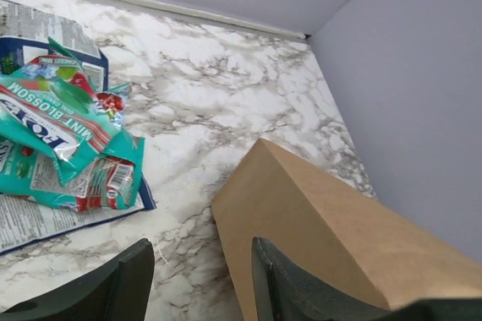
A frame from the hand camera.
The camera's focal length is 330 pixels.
**Question:** which direction should the gripper slide sideways so it gets farther from the dark blue packet at <8, 222>?
**Answer:** Right.

**Question:** On screen, relative to the green packet at <7, 167>, is the dark blue packet at <8, 222> up or down?
**Answer:** Down.

**Question:** If the gripper were moved to the right, would it end up farther from the green packet at <7, 167>? Answer yes or no.
**Answer:** Yes.

